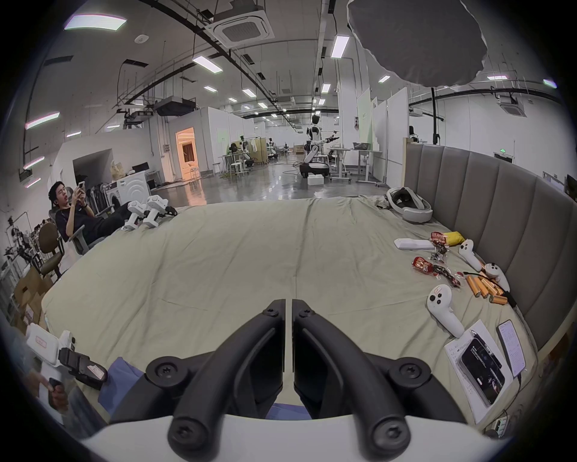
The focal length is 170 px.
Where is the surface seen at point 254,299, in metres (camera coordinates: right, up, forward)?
(-0.077, -0.152, 0.362)

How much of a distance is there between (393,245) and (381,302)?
0.26m

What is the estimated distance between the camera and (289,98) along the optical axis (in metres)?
5.99

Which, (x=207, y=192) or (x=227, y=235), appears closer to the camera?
(x=227, y=235)

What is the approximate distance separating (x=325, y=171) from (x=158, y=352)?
13.335 feet

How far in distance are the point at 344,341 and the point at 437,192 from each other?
871mm

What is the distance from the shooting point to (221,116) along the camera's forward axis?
6.00 metres

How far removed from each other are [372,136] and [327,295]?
376.4 centimetres

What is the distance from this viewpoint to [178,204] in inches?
134.07

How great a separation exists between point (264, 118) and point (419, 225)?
7508mm

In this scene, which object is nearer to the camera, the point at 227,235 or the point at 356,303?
the point at 356,303

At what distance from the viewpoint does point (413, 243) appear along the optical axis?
46.9cm

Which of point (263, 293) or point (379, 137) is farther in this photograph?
point (379, 137)

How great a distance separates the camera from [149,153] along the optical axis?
523.6cm

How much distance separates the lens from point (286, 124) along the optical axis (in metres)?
6.17

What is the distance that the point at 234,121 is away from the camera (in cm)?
620.9

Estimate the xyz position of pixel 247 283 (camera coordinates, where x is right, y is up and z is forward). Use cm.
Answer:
(-10.1, -13.0, 40.8)

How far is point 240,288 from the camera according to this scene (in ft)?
1.28

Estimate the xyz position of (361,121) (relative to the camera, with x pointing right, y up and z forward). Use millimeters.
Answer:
(1775, 2663, 3374)

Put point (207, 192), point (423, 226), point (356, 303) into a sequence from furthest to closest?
point (207, 192), point (423, 226), point (356, 303)

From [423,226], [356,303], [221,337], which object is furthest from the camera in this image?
[423,226]

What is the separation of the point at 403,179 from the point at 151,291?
131.3cm

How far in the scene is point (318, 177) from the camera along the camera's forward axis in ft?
10.93
